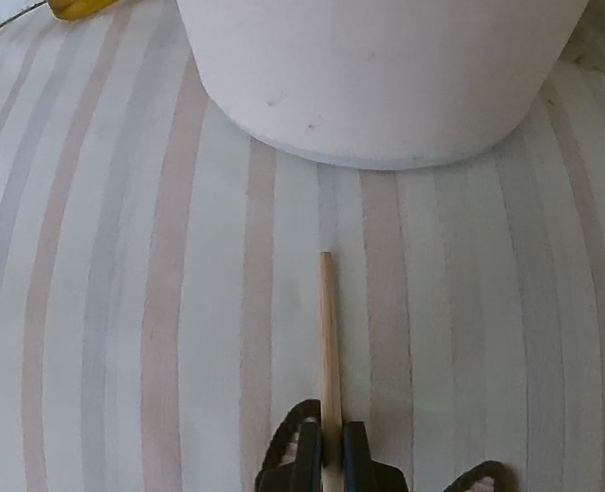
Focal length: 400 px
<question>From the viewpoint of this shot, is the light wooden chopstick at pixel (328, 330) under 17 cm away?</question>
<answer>yes</answer>
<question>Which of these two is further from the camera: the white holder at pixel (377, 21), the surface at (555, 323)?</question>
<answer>the surface at (555, 323)</answer>
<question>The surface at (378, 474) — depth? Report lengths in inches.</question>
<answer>about 3.2 in</answer>
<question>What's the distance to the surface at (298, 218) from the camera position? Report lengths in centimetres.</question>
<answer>about 14.4 cm</answer>
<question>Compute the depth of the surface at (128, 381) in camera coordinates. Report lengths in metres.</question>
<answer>about 0.125 m</answer>
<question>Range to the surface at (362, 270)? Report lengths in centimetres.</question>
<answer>about 13.5 cm</answer>
